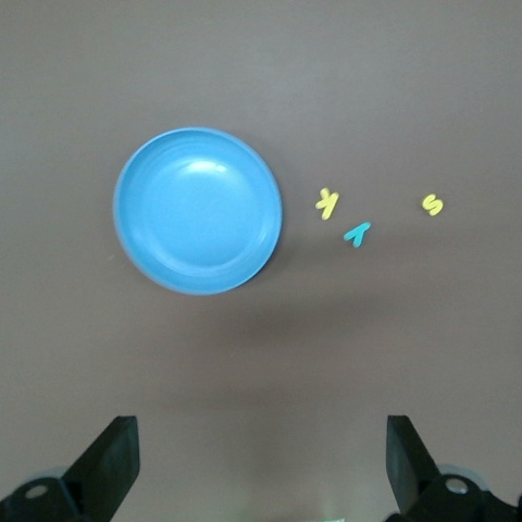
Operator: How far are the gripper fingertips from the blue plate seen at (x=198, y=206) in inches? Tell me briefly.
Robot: 15.4 inches, roughly.
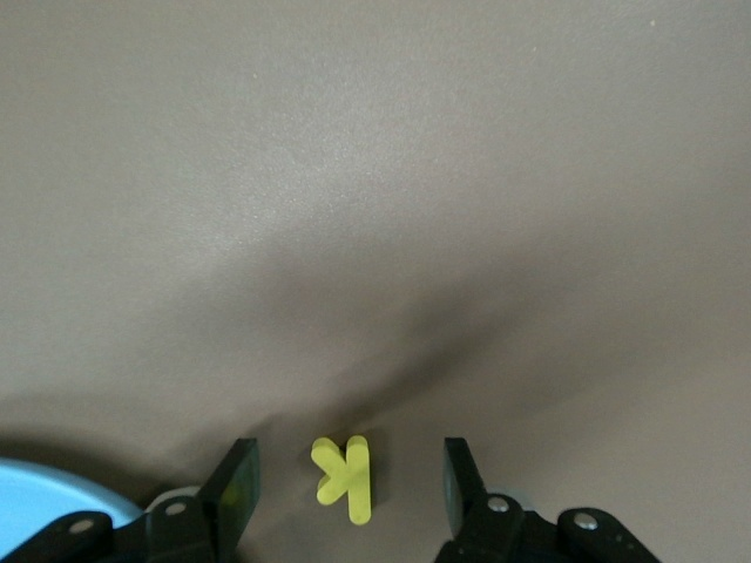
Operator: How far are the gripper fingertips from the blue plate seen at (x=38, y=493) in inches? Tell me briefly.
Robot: 4.4 inches, roughly.
